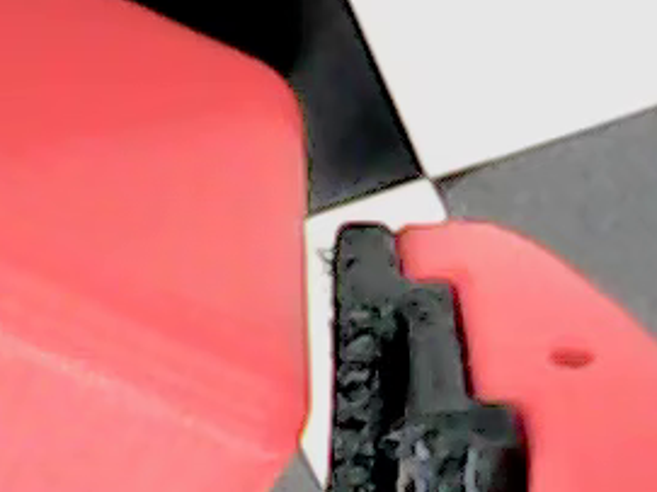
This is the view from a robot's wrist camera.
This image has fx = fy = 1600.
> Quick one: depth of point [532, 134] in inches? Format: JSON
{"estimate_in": 5.6}
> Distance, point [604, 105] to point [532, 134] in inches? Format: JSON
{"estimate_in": 0.3}
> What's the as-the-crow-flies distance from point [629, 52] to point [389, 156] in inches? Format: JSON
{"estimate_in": 0.9}
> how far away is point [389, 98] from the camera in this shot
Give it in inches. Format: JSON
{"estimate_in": 5.6}
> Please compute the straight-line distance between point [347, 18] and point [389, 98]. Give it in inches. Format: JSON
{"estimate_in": 0.3}
